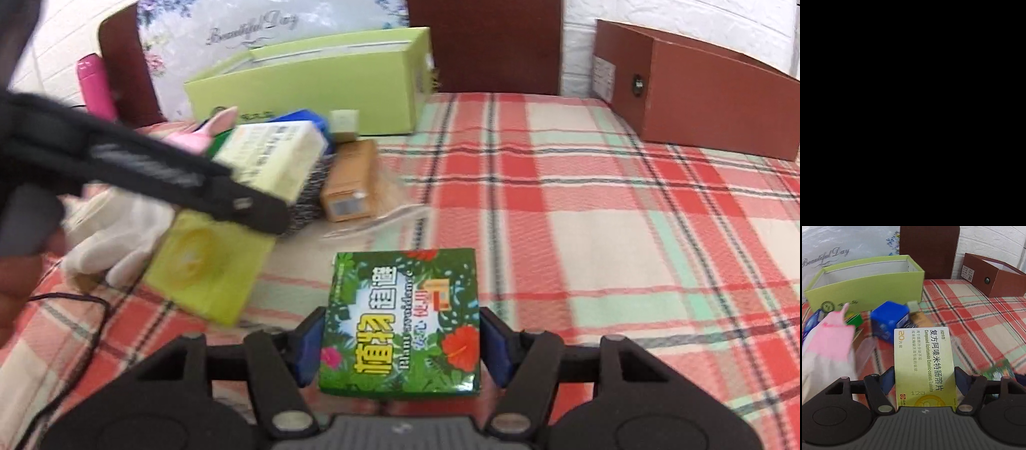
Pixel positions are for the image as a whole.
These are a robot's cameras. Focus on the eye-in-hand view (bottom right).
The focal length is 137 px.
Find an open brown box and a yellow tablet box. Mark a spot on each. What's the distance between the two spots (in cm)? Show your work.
Open brown box: at (996, 275), depth: about 35.5 cm
Yellow tablet box: at (923, 358), depth: about 13.7 cm
Offset across the image: about 31.0 cm
Depth offset = 35.5 - 13.7 = 21.8 cm
Straight-line distance = sqrt(offset across the image^2 + depth offset^2) = sqrt(31.0^2 + 21.8^2) = 37.9 cm
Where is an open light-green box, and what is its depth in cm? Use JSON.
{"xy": [868, 284], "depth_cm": 25.3}
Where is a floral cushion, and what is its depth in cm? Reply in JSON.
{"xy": [826, 244], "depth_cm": 24.7}
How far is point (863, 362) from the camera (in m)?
0.21
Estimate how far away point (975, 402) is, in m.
0.06
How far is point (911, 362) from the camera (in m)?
0.14
